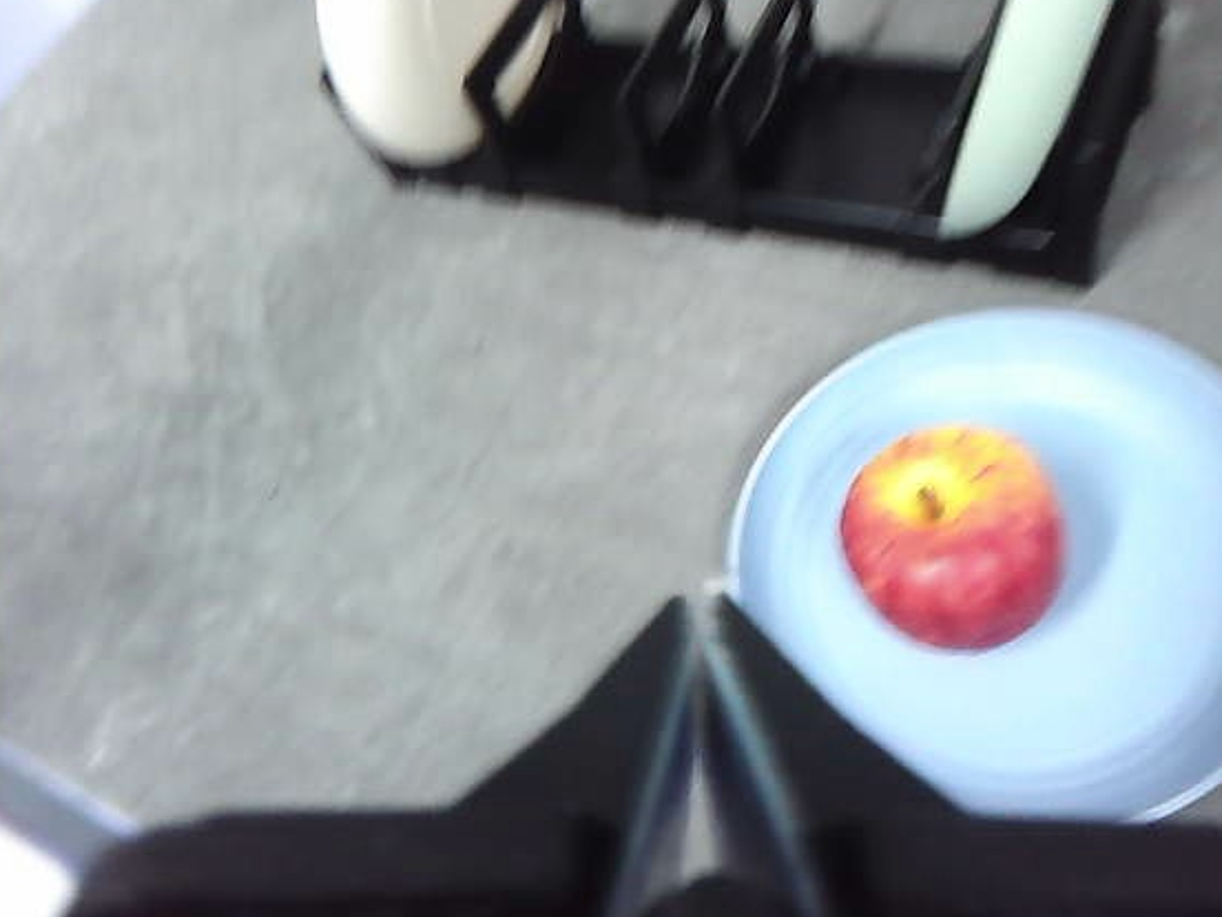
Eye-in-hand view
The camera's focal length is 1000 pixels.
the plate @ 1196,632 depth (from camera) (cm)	34.2
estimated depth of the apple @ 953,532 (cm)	31.3
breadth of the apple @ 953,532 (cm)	7.0
